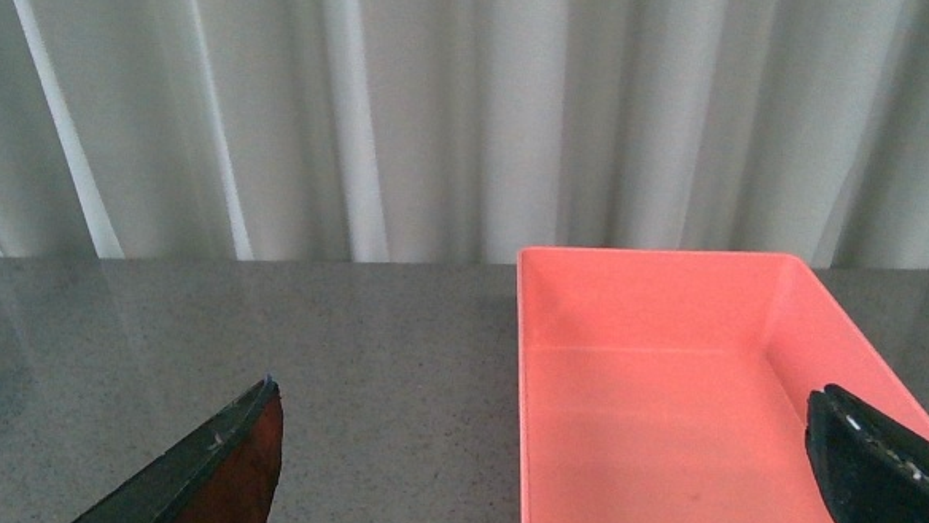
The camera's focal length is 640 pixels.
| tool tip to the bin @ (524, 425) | 27.8 centimeters |
